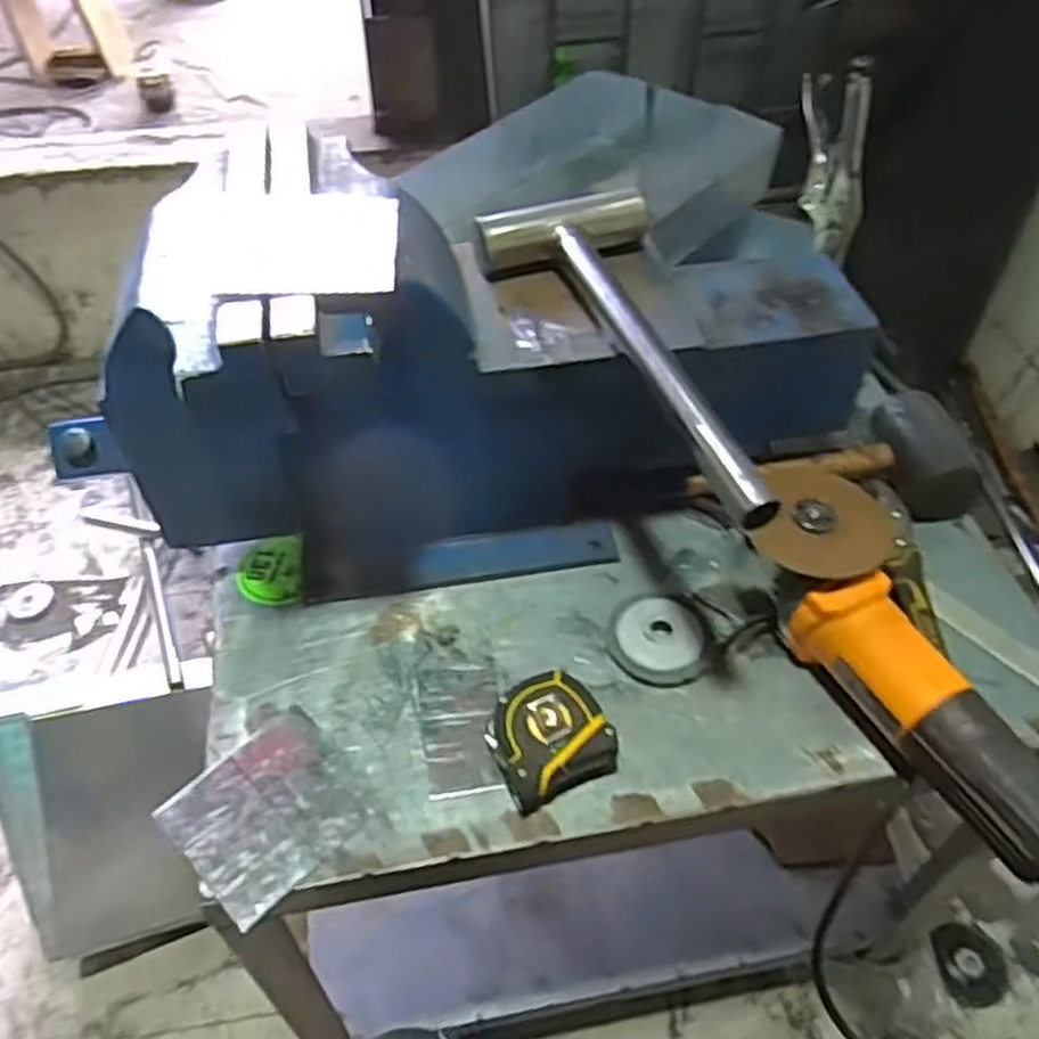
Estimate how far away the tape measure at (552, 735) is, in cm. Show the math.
Edges: (495, 763), (602, 709)
Real size: about 7.7 cm
Size in pixels = sqrt((602 - 495)^2 + (763 - 709)^2) = 120 px
Focal length: about 890 px
Distance from the camera = focal length * real size / size in pixels = 890 * 7.7 / 120 = 57.1 cm
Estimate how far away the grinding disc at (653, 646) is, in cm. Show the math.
Edges: (607, 640), (712, 640)
Real size: about 7.6 cm
Size in pixels = 712 - 607 = 105 px
Distance from the camera = focal length * real size / size in pixels = 890 * 7.6 / 105 = 64.4 cm
